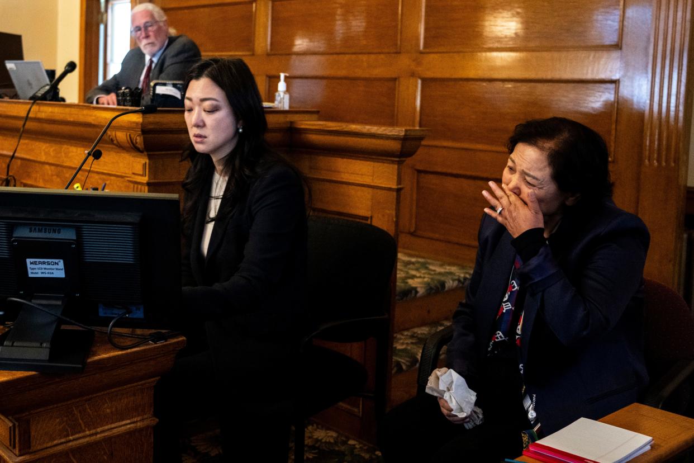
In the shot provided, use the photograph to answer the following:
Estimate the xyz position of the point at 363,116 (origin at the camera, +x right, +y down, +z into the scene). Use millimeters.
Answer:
(90, -627, 4270)

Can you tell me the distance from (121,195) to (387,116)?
9.56 feet

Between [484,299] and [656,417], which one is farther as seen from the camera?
[484,299]

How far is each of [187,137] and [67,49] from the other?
4997mm

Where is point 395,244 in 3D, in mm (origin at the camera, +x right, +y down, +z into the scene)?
(145, 38, 2340)

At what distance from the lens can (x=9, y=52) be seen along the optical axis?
4.96m

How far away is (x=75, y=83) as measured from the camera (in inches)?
279

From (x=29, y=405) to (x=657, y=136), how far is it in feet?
8.61

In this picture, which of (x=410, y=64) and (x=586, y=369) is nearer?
(x=586, y=369)

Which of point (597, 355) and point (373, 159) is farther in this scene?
point (373, 159)

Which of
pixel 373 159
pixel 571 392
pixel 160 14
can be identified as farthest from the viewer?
pixel 160 14

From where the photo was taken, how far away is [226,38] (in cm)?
509

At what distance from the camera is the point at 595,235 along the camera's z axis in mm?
1762

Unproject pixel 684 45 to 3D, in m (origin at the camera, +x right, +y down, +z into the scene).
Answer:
(1.31, -0.72, 3.04)

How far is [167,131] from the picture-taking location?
255 cm

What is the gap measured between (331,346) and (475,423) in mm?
1055

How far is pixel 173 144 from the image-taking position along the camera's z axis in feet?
8.53

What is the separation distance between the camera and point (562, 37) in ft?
11.1

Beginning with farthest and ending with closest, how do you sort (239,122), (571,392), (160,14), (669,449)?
(160,14) > (239,122) > (571,392) > (669,449)

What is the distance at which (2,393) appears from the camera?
1.27 m

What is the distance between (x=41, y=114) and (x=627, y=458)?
8.59 feet

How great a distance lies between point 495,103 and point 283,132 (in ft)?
4.06

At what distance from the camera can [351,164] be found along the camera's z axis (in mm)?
2709
